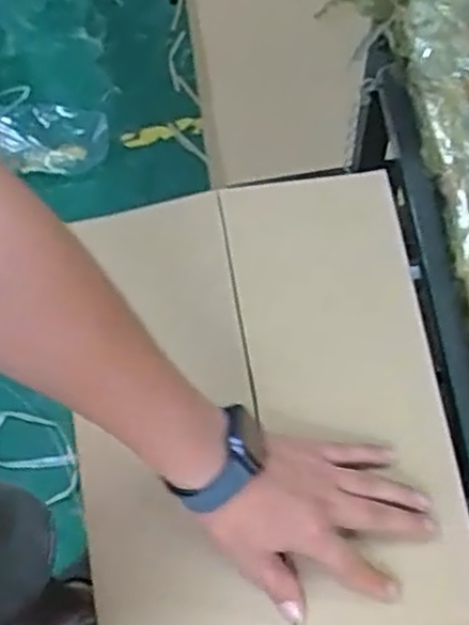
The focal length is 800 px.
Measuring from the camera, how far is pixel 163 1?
164.0 cm

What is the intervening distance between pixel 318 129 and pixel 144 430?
1178mm

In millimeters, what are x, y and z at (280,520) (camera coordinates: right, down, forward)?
(32, 145, 548)

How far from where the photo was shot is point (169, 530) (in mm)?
602

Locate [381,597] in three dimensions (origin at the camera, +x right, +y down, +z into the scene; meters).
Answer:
(0.109, 0.212, 0.579)

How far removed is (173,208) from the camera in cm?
69.0

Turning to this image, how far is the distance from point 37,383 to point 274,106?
3.894 feet

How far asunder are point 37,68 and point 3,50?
0.277ft

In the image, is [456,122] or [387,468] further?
[456,122]

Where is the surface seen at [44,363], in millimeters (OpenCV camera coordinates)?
(-106, 29, 457)

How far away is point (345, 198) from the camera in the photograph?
2.374 ft

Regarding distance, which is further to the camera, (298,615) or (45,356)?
(298,615)

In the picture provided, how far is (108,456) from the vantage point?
0.594 meters

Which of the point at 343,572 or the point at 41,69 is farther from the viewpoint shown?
the point at 41,69

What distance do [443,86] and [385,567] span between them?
0.410m

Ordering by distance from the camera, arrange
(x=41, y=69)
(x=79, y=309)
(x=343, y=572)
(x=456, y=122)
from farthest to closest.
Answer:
(x=41, y=69), (x=456, y=122), (x=343, y=572), (x=79, y=309)

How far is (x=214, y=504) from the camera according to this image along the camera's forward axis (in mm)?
530

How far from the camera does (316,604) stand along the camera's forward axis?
599 mm

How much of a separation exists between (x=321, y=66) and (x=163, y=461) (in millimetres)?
1153

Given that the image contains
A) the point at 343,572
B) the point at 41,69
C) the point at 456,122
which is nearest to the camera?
the point at 343,572

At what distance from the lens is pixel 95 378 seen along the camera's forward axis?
1.537ft

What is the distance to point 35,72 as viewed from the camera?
5.255ft

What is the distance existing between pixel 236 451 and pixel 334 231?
0.972 ft
